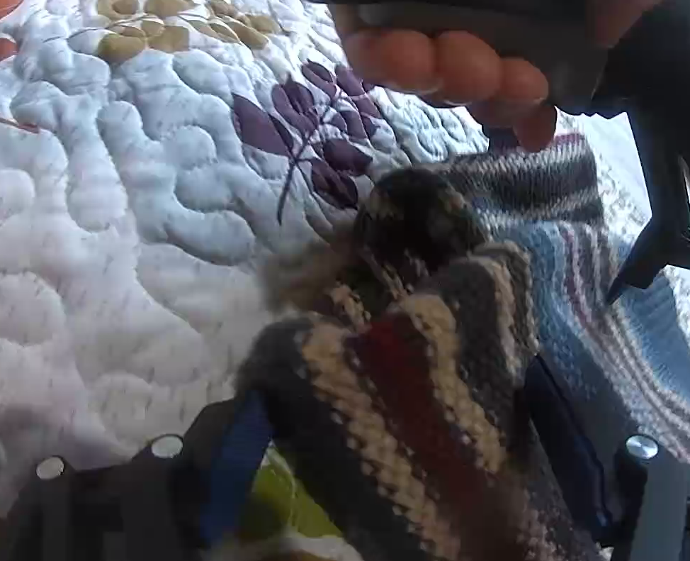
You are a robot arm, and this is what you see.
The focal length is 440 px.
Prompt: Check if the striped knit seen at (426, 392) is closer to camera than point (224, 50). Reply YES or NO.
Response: YES

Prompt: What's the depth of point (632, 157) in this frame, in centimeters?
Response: 50.9 centimeters

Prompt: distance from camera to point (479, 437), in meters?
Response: 0.095 meters

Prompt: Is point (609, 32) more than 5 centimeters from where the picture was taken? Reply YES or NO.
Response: YES

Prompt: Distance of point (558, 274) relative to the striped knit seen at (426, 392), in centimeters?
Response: 9.0 centimeters

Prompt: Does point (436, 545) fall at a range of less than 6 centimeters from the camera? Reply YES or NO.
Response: NO

